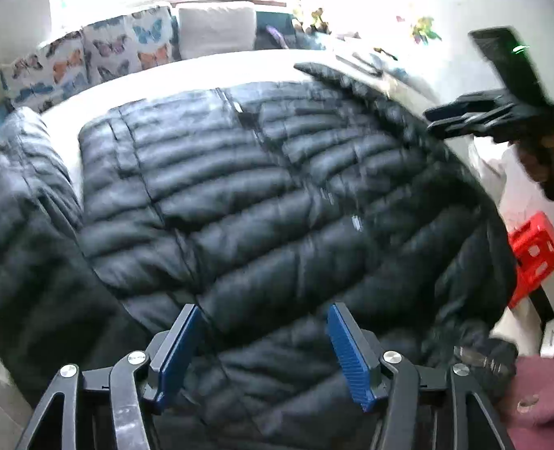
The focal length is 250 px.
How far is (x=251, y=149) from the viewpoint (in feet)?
0.809

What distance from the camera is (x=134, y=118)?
268 millimetres

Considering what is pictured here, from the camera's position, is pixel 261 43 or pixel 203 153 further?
pixel 261 43

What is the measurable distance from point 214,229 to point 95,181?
5.25 inches

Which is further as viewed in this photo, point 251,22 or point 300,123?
point 251,22

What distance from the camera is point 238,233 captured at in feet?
0.585

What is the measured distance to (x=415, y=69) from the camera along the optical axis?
4.494 feet

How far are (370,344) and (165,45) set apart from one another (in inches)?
71.91

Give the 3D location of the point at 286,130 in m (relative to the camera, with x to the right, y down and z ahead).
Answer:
(0.012, -0.111, 0.283)

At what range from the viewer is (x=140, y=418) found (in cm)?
4.1

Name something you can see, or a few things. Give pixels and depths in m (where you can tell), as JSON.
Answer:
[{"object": "red stool", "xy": [535, 252]}, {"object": "large black quilted puffer jacket", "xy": [248, 202], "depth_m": 0.196}, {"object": "white cushion", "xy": [217, 28], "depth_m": 1.349}]

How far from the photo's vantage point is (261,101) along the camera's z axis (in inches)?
12.91

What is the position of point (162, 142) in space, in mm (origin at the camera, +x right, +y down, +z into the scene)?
(-116, -87, 234)

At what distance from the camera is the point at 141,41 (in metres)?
1.105

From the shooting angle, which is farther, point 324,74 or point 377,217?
point 324,74

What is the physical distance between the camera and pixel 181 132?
0.820 feet

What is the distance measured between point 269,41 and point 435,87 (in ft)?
4.400

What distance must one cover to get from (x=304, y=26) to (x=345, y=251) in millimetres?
2376
